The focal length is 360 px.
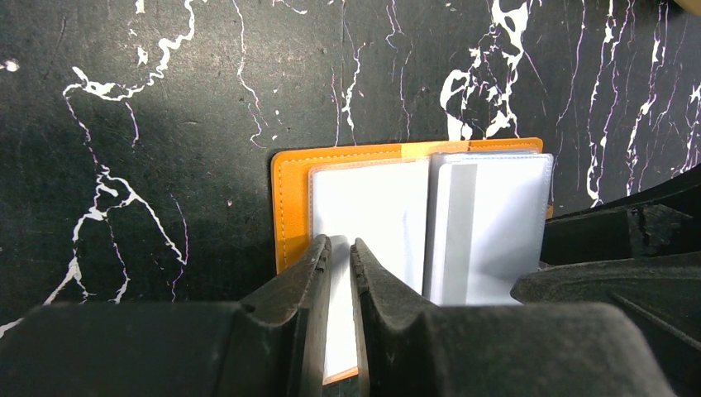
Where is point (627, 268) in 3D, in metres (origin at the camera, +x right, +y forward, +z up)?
(0.110, 0.137, -0.026)

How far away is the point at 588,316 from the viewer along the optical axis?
3.3cm

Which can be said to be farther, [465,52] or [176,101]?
[465,52]

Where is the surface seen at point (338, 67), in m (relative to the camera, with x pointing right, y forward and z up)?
(-0.002, 0.140, 0.053)

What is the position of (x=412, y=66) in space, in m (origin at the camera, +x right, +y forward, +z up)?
(0.030, 0.157, 0.060)

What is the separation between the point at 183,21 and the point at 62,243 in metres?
0.079

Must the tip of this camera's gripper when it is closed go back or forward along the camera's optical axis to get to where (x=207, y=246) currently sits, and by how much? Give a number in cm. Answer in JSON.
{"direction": "back", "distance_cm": 1.9}

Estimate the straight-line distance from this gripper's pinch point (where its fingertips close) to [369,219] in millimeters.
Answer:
19

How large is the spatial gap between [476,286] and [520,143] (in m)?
0.086

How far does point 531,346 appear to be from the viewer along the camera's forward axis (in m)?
0.031

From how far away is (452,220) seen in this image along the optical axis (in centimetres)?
16.8

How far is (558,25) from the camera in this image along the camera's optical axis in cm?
19.8

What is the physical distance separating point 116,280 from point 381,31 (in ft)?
0.446

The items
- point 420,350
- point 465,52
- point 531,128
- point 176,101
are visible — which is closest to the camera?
point 420,350

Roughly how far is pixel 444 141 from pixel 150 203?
0.130m

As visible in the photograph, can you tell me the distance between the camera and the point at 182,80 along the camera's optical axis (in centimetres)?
11.5

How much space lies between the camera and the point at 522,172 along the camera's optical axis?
0.169 m

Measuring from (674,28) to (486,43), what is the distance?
19.8 cm

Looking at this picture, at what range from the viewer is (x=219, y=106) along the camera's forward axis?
123mm

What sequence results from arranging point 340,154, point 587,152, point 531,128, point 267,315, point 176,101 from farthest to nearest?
point 587,152, point 531,128, point 340,154, point 176,101, point 267,315

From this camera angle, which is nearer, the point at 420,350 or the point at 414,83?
the point at 420,350

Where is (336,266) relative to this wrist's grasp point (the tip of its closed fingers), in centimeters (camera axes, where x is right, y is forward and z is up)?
(-0.1, 0.6, -1.0)

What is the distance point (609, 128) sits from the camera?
246 millimetres

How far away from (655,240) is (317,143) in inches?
6.75

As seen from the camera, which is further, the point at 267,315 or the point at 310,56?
the point at 310,56

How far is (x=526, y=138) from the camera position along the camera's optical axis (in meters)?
0.205

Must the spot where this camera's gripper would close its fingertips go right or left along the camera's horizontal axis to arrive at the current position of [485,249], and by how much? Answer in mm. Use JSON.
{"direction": "right", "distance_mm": 72}
